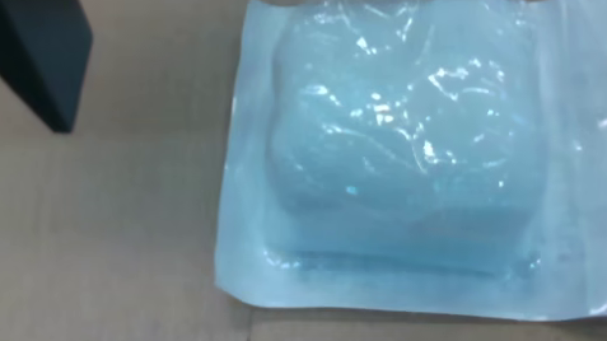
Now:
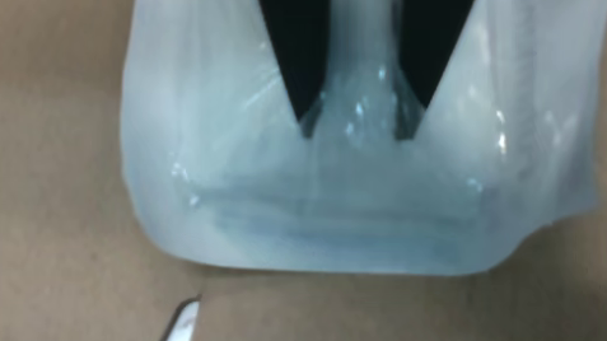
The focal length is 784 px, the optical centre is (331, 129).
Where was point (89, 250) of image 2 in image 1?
[152, 320]
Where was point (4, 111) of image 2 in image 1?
[51, 216]
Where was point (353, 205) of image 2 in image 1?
[364, 253]
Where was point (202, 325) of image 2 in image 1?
out of view
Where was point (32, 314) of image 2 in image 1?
out of view
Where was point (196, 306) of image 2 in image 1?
out of view
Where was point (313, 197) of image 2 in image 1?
[333, 251]
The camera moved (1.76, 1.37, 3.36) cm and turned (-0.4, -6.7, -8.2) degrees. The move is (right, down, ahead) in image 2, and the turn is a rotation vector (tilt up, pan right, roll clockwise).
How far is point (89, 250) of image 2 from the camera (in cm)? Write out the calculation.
In image 1: (152, 320)
Lens distortion: small
With the camera's turn undone = (152, 320) rotated by (0.4, 6.7, 8.2) degrees = (222, 290)
Parallax in x = 222 − 89 = 133 px
Pixels from centre = 222 − 331 = -109 px
Depth = (focal length × move right − pixels from centre × move ahead) ÷ parallax = (784 × 1.76 − (-109) × 3.36) ÷ 133 = (1379.84 − (-366.24)) ÷ 133 = 1746.08 ÷ 133 = 13.1 cm
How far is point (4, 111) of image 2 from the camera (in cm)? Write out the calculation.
In image 1: (51, 216)
Lens distortion: small
With the camera's turn undone = (51, 216) rotated by (0.4, 6.7, 8.2) degrees = (142, 175)
Parallax in x = 142 − 4 = 138 px
Pixels from centre = 142 − 331 = -189 px
Depth = (focal length × move right − pixels from centre × move ahead) ÷ parallax = (784 × 1.76 − (-189) × 3.36) ÷ 138 = (1379.84 − (-635.04)) ÷ 138 = 2014.88 ÷ 138 = 14.6 cm
